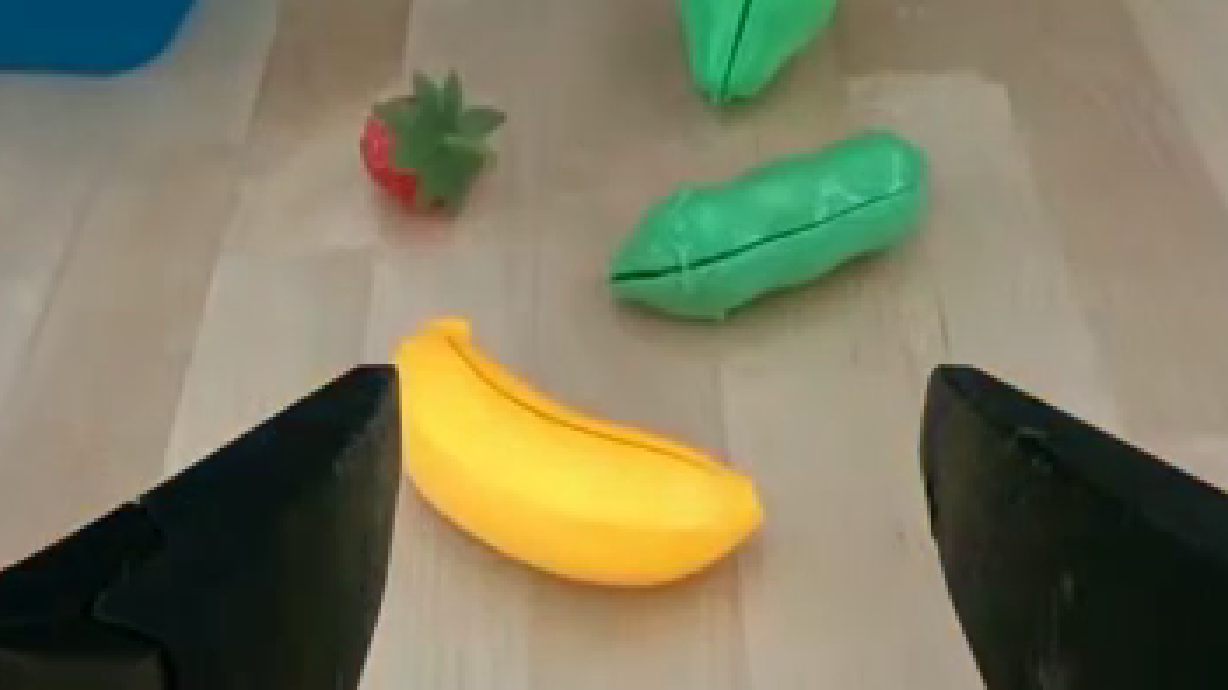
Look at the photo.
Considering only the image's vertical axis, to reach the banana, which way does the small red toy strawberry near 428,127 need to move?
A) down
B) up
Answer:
A)
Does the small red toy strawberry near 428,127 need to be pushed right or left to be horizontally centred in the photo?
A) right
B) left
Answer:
A)
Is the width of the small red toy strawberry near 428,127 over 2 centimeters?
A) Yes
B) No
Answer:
A)
